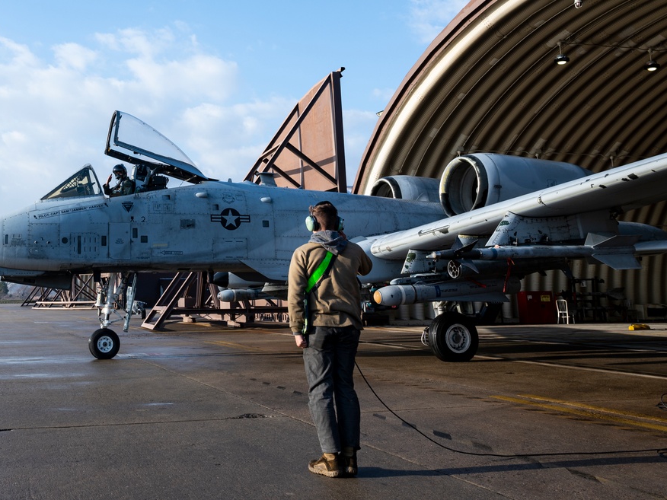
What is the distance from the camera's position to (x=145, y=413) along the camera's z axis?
5.78 m

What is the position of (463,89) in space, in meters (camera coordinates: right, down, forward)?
(4.30, -5.32, 21.11)

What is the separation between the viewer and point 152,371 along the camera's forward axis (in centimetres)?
909

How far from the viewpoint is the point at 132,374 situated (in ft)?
28.9

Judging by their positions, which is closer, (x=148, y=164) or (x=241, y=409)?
(x=241, y=409)

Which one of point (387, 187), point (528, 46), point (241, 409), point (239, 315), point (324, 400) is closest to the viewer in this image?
point (324, 400)

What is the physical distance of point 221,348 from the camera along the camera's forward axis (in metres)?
13.3

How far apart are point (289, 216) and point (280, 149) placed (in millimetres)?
12816

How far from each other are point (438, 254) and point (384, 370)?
6.04 ft

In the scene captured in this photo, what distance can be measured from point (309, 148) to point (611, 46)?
12246mm

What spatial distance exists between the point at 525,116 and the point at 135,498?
21294 millimetres

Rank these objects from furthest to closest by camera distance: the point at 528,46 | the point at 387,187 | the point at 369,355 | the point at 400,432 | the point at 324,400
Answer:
1. the point at 528,46
2. the point at 387,187
3. the point at 369,355
4. the point at 400,432
5. the point at 324,400

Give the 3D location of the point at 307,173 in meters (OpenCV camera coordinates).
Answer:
(-1.14, -3.29, 27.31)

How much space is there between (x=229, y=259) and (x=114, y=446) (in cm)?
773

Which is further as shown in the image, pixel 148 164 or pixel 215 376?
pixel 148 164

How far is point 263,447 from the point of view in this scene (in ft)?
14.8

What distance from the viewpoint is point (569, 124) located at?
2268cm

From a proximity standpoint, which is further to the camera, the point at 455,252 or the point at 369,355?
the point at 369,355

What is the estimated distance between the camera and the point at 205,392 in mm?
7066

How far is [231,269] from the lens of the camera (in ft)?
40.9

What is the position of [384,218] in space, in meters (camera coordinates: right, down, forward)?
(1.08, -0.68, 13.57)

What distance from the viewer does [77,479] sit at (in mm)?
3721

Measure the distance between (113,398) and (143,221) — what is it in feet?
17.7
